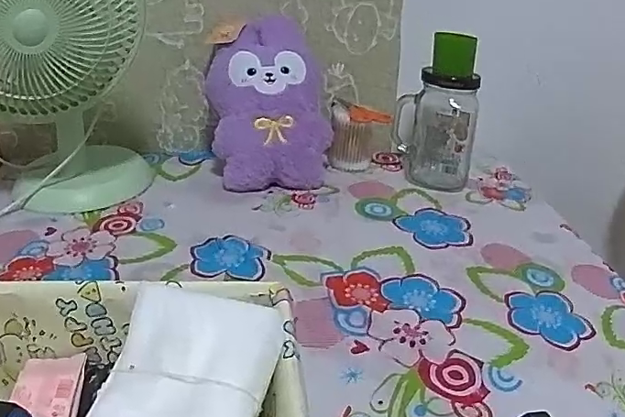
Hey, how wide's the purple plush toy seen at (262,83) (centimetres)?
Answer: Close to 12.6 centimetres.
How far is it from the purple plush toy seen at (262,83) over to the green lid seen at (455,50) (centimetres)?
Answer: The distance is about 23.3 centimetres.
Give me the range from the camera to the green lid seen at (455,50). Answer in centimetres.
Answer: It's 60.8 centimetres away.
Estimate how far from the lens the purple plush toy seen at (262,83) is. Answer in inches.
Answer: Looks like 25.4 inches.
